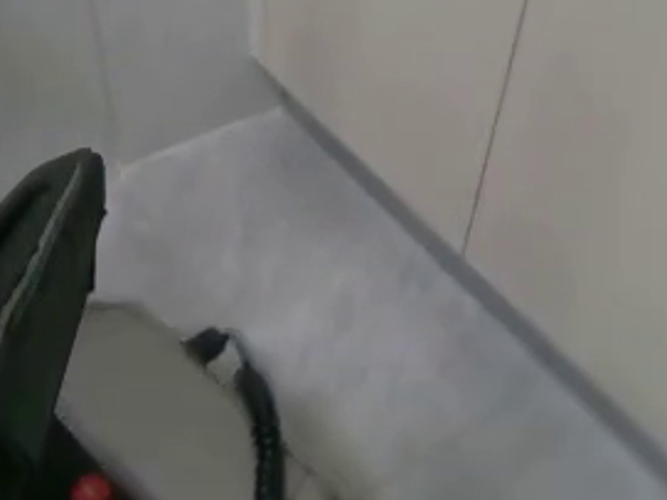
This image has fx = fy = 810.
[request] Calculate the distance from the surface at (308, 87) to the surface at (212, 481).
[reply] roughly 59.7 centimetres
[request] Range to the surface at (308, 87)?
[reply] roughly 102.4 centimetres
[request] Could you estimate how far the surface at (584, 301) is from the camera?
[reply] roughly 74.1 centimetres
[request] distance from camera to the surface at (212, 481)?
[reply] roughly 55.8 centimetres
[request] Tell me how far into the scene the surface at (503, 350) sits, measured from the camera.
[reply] roughly 92.4 centimetres
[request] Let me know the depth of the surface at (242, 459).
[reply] roughly 57.2 centimetres
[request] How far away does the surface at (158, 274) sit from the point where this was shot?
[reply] roughly 98.9 centimetres
